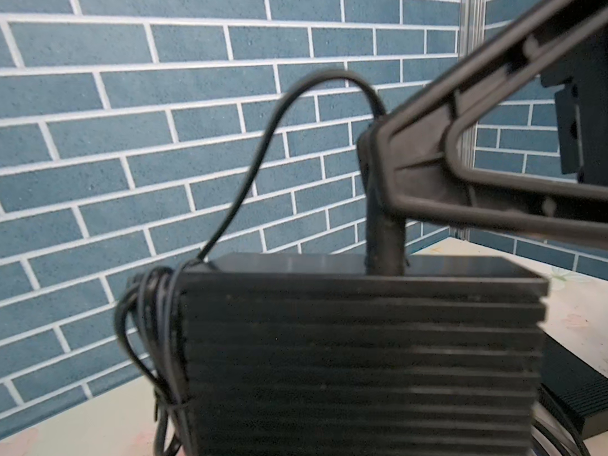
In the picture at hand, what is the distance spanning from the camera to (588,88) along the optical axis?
88 mm

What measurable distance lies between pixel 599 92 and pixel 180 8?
503 millimetres

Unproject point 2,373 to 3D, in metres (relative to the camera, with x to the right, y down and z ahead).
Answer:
(-0.345, 0.161, 0.466)

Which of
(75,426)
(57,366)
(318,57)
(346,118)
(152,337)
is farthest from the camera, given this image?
(346,118)

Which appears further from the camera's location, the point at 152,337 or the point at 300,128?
the point at 300,128

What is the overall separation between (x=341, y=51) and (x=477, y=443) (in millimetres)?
625

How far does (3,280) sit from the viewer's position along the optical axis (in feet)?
1.486

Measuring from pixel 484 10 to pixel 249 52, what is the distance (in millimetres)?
464

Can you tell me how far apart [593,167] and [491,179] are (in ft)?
0.148

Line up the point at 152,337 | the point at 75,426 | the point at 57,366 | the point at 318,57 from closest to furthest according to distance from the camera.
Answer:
the point at 152,337
the point at 75,426
the point at 57,366
the point at 318,57

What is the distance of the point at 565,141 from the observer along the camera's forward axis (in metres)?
0.111

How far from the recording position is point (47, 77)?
0.447 metres

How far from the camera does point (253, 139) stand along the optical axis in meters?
0.571

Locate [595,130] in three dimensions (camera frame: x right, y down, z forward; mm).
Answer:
(71, -22, 86)

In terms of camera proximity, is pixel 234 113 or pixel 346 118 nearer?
pixel 234 113

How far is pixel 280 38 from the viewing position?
56.5 cm

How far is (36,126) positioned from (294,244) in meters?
0.344

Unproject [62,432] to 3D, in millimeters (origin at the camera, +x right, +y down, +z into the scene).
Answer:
(-271, 218, 434)

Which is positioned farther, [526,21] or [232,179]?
[232,179]

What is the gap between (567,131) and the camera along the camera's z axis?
11.0 centimetres

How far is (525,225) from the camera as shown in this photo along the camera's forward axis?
6.5 cm

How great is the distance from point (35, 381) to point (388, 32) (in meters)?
0.687

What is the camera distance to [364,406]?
64 millimetres
